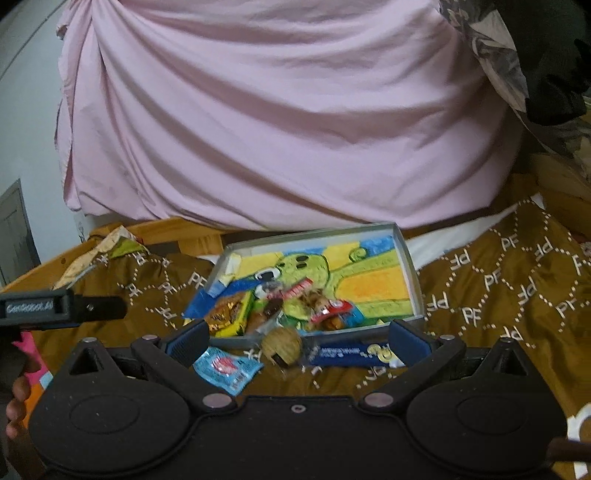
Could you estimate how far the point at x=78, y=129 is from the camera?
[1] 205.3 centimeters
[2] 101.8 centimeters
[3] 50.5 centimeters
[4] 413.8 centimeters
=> [3]
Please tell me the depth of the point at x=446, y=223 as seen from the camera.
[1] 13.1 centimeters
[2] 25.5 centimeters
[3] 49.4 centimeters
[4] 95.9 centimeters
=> [3]
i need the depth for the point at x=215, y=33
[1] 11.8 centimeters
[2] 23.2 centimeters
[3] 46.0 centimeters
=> [3]
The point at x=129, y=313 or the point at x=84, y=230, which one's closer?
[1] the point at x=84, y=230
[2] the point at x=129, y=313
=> [2]
